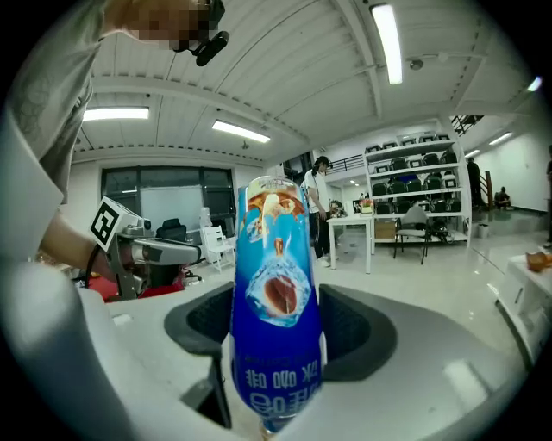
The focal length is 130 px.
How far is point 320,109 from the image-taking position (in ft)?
6.932

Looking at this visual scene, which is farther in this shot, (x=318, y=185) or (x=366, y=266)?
(x=318, y=185)

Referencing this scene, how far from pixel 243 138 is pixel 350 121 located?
2.700m

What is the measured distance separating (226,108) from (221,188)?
8.426ft

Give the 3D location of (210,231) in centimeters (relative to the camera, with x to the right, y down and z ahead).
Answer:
(-142.4, 24.6, 262.8)

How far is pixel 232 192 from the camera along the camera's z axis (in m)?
4.125

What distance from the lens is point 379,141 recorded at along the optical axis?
5.111 metres

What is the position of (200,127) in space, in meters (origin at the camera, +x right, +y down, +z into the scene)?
(-1.556, -1.881, 2.100)

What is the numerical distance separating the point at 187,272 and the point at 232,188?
289.5 centimetres

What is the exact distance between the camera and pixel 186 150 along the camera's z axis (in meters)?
2.695

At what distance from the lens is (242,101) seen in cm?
169.0

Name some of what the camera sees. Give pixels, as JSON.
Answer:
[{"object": "cup", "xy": [276, 301]}]

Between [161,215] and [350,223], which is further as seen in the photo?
[161,215]

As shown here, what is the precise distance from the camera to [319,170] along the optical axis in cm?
195.1

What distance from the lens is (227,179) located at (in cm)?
412.5

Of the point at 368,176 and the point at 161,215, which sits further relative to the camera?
the point at 161,215

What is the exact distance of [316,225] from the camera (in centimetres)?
202.1

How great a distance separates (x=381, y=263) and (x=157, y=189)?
4.923 meters
